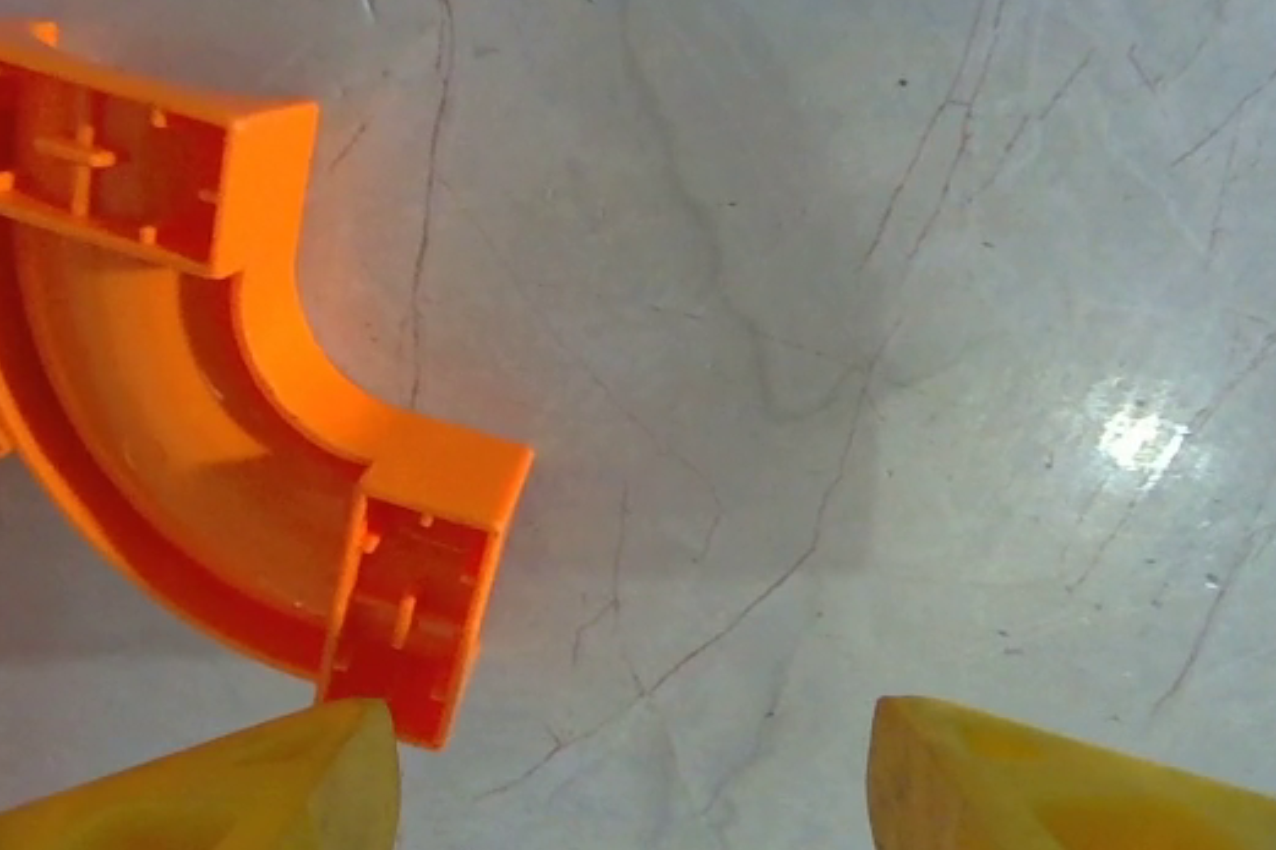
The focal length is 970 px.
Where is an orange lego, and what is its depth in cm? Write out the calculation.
Position in the image: (319, 520)
Edge pixels: (10, 26), (448, 729)
Size in pixels = sqrt((448 - 10)**2 + (729 - 26)**2) = 828 px
Real size ~ 8.5 cm
Depth = focal length * real size / size in pixels = 970 * 8.5 / 828 = 10.0 cm
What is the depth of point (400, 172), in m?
0.10
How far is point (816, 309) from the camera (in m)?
0.11
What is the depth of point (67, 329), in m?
0.10
